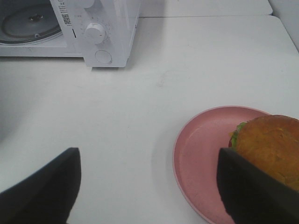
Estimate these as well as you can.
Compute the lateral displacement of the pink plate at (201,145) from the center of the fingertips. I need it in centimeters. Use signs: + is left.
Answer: -8.9
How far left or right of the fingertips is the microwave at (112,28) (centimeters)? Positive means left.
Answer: +6.4
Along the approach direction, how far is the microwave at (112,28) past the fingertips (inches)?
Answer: 14.9
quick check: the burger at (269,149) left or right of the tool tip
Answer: right
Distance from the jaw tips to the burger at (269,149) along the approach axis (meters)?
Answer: 0.133
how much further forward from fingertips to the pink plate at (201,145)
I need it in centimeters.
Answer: 23.2
